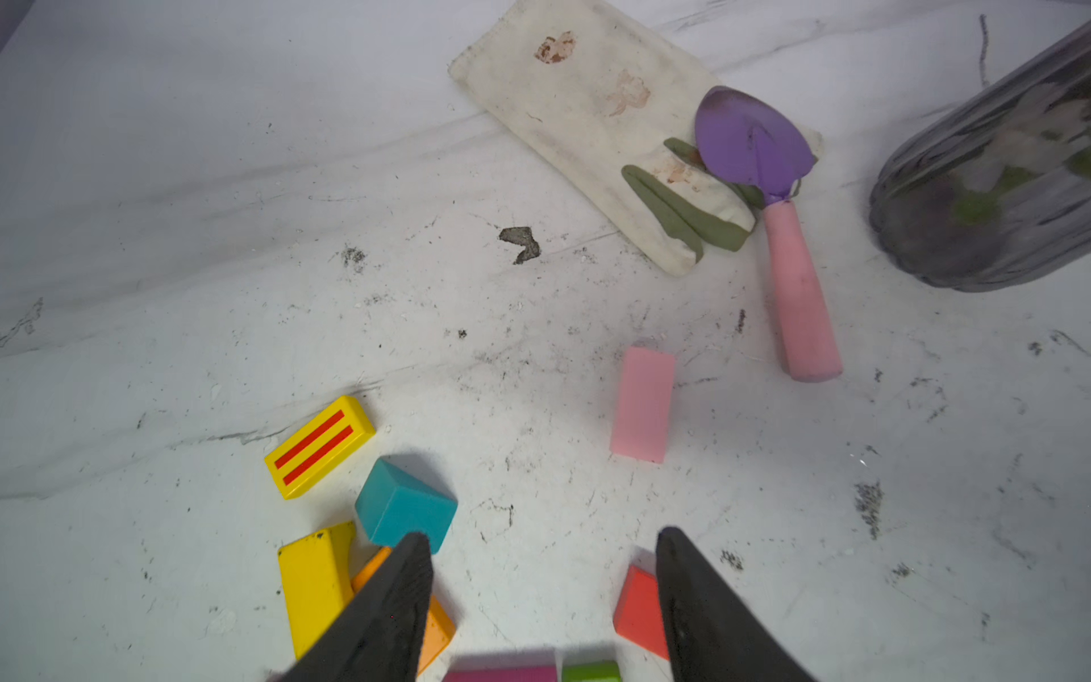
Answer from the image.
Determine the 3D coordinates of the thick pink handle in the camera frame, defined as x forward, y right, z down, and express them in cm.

(21.6, 15.4, 1.3)

